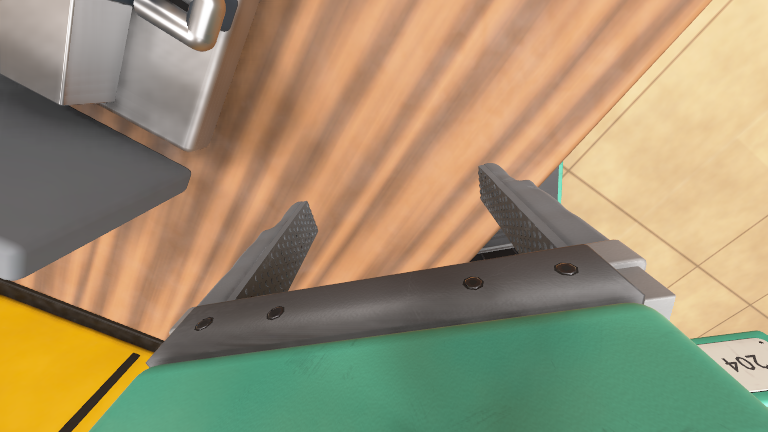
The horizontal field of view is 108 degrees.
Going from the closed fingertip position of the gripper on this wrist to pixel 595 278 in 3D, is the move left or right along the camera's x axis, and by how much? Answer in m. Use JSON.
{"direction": "right", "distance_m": 0.039}

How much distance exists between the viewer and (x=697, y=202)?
1.243 m

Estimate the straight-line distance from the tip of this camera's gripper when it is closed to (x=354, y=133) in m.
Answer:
0.163

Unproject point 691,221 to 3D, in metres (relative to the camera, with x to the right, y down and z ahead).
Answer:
(1.396, 0.025, 1.284)

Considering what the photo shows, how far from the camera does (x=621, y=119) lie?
1.102 meters

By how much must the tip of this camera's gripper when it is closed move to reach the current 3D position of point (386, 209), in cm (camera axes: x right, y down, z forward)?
(-0.3, 0.2, 17.5)

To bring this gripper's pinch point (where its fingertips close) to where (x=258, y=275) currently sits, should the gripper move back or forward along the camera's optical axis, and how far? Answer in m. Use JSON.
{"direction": "back", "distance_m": 0.067}

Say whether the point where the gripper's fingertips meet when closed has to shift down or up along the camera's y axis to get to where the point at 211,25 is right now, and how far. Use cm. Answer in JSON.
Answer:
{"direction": "up", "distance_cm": 9.5}

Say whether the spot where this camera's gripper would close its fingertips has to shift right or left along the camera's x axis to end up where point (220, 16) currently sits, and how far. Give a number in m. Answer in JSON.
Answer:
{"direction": "left", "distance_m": 0.096}

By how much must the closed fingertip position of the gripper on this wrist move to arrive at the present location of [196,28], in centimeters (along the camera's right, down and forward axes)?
(-10.8, -9.2, -3.2)

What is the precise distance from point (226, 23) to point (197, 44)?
0.310ft

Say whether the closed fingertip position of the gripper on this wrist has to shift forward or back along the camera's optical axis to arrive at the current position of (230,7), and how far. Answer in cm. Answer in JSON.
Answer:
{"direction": "forward", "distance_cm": 3.7}

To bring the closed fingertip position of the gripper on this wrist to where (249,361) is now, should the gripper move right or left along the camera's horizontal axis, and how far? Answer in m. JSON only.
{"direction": "left", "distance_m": 0.034}

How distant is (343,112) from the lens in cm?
31.0

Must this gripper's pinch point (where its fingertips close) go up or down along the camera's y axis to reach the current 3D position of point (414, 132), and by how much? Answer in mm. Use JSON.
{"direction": "up", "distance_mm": 84}

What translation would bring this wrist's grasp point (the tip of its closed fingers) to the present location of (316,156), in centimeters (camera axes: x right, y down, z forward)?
(-8.5, -6.0, 14.7)

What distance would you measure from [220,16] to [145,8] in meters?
0.037

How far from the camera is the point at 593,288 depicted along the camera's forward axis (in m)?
0.058

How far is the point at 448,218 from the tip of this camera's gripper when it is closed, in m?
0.195

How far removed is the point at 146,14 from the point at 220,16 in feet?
0.123
